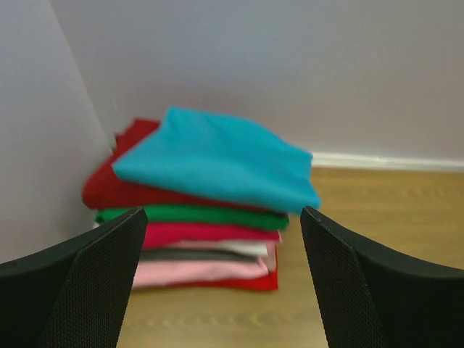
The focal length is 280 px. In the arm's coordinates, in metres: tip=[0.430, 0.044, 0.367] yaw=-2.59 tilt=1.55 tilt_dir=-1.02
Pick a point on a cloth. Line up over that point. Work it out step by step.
Cloth: at (220, 157)
Where the gripper would land: (208, 335)
Error right in the picture ≈ 0.001 m
Error up in the picture ≈ 0.149 m
Picture right, in the arm's axes = (cos(yaw), sin(yaw)) = (cos(-2.59), sin(-2.59)) = (-0.852, -0.524)
Picture up, in the arm's axes = (-sin(yaw), cos(yaw)) = (0.524, -0.852)
Move = error right · picture right + error up · picture up = 0.001 · (-0.852, -0.524) + 0.149 · (0.524, -0.852) = (0.077, -0.127) m
Target = tip + move = (0.430, 0.044) + (0.077, -0.127) = (0.507, -0.083) m
Length of the move = √(0.077² + (-0.127)²) = 0.149 m
Already lined up (within 0.02 m)? 0.149 ≥ 0.02, so no
